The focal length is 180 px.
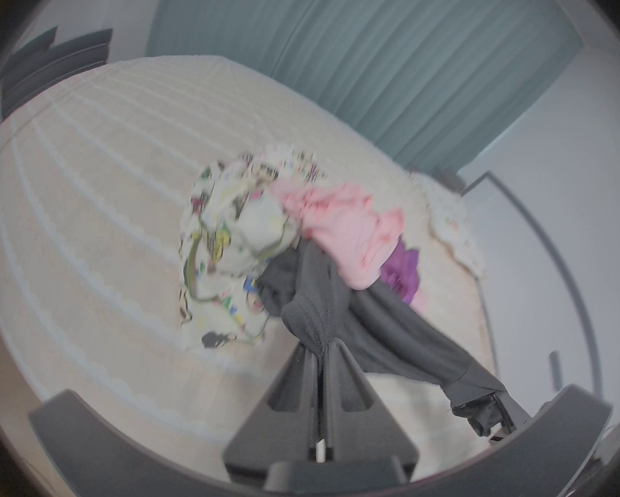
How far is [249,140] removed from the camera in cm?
37.9

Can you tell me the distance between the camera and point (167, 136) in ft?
0.869

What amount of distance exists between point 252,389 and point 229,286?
117mm

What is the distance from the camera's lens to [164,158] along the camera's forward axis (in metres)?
0.243

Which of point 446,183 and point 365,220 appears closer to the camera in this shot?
point 365,220

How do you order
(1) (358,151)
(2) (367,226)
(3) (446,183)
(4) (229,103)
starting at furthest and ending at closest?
(3) (446,183), (1) (358,151), (4) (229,103), (2) (367,226)

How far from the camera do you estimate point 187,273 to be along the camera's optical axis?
0.160 metres

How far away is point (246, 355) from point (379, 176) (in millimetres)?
756

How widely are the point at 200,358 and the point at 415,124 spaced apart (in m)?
1.697

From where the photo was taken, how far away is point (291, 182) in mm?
274

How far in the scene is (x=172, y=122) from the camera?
28.8 cm

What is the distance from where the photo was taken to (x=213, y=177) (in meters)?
0.232

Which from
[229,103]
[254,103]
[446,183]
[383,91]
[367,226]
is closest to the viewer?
[367,226]

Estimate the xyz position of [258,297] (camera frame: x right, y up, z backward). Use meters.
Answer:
(-0.058, -0.056, -0.199)

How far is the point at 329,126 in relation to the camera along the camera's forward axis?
2.458ft

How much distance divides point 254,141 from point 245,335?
41.0 cm

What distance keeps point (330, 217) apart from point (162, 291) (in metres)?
0.224

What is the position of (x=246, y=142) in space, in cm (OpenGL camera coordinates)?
(-14.8, 24.2, -37.0)

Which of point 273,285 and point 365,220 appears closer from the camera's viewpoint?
point 273,285

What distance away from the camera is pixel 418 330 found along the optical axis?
202 mm

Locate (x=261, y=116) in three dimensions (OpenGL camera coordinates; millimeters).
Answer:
(-154, 406, -477)

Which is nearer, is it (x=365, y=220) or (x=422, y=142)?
(x=365, y=220)

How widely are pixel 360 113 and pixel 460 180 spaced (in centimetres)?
94.8
